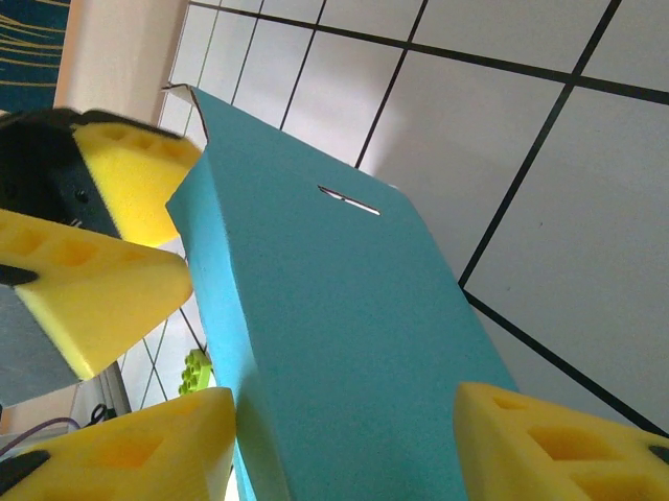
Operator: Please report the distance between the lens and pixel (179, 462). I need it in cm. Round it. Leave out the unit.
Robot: 6
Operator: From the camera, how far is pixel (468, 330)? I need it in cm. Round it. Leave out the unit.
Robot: 16
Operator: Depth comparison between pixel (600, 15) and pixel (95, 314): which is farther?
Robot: pixel (600, 15)
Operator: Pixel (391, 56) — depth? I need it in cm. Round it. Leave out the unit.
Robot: 24
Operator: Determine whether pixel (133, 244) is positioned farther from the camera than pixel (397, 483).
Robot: Yes
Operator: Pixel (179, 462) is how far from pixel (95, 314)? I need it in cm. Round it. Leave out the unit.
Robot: 6
